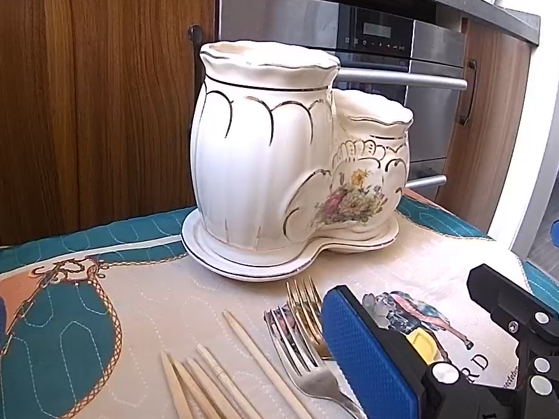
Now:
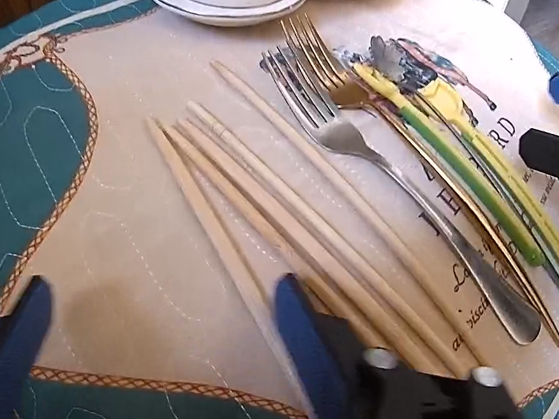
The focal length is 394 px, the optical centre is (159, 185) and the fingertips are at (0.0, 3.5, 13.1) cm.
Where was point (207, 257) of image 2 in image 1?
out of view
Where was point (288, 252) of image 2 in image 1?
out of view
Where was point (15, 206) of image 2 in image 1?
[41, 396]
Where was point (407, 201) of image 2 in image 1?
out of view
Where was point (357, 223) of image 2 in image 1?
out of view
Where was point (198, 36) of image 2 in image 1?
[217, 286]
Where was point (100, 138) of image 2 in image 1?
[121, 360]
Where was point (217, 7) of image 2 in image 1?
[237, 263]
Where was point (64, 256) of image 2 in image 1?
out of view
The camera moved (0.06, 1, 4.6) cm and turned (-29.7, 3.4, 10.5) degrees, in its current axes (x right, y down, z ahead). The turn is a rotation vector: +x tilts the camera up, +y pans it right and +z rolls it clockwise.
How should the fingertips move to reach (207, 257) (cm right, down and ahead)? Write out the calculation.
Same point in image 1: out of view, so can't triangulate
Depth ≈ 14.1 cm
Right of the camera = (x - centre x) · depth / focal length = (207 - 159) · 14.1 / 394 = 1.7 cm
Down from the camera = (y - centre y) · depth / focal length = (257 - 185) · 14.1 / 394 = 2.6 cm
Offset = (right, down, depth) - fingertips = (1.7, 2.6, 14.1) - (0.0, 3.5, 13.1) = (1.7, -0.9, 1.0) cm
Between the fingers? maybe
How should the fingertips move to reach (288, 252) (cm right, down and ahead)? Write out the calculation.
Same point in image 1: out of view, so can't triangulate
Depth ≈ 13.9 cm
Right of the camera ≈ 4.8 cm
Down from the camera ≈ 2.5 cm
Offset = (right, down, depth) - fingertips = (4.8, 2.5, 13.9) - (0.0, 3.5, 13.1) = (4.8, -1.0, 0.8) cm
Between the fingers? maybe
